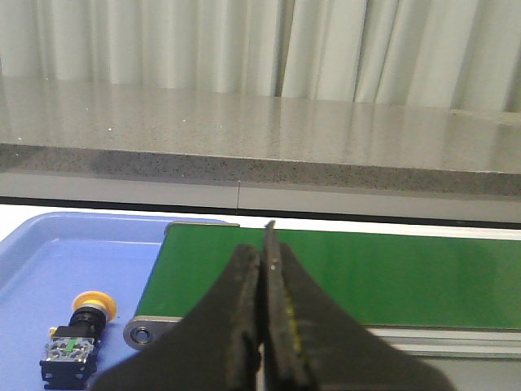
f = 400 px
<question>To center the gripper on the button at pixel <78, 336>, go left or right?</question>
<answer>Relative to the gripper, the button at pixel <78, 336> is on the left.</answer>
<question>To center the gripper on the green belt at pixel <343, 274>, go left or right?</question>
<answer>Relative to the gripper, the green belt at pixel <343, 274> is on the right.</answer>
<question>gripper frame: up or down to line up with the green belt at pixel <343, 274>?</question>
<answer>In the gripper's frame, the vertical direction toward the green belt at pixel <343, 274> is down.</answer>
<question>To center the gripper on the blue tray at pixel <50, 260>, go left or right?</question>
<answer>Relative to the gripper, the blue tray at pixel <50, 260> is on the left.</answer>
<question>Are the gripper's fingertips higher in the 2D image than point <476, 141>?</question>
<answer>No.</answer>
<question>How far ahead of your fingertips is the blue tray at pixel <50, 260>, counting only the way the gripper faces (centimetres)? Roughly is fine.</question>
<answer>The gripper's remaining advance to be level with the blue tray at pixel <50, 260> is 31 cm.</answer>
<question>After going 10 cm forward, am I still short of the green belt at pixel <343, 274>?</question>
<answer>yes</answer>
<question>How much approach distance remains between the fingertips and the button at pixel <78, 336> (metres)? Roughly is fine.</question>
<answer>Counting only the direction the gripper points, the button at pixel <78, 336> is ahead of the jaw tips by 0.16 m.</answer>
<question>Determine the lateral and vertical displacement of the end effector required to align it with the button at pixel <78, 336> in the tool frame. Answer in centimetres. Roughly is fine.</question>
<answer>To center the button at pixel <78, 336> on the tool axis, the gripper moves 14 cm to the left and 16 cm down.</answer>
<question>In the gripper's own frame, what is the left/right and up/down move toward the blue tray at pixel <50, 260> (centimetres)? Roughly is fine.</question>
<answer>The alignment correction needed for the blue tray at pixel <50, 260> in the gripper's frame is 24 cm to the left and 18 cm down.</answer>
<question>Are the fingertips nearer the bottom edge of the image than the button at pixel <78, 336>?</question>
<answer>No.</answer>
